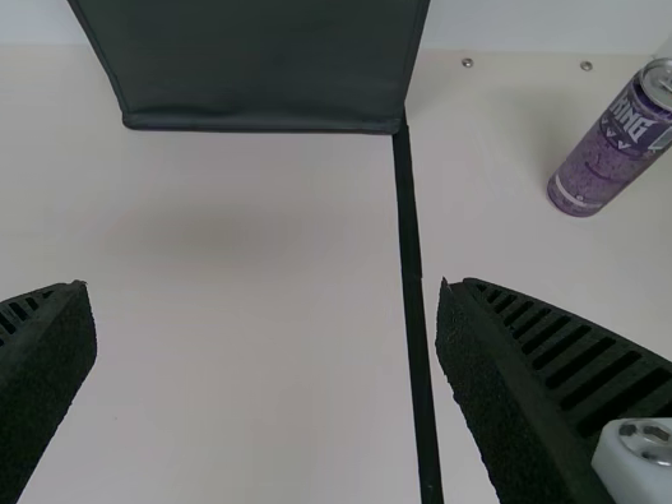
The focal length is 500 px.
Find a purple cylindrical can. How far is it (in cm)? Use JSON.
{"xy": [662, 102], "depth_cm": 36.7}
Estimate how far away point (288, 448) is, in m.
0.41
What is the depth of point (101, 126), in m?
0.54
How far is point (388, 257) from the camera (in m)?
0.48
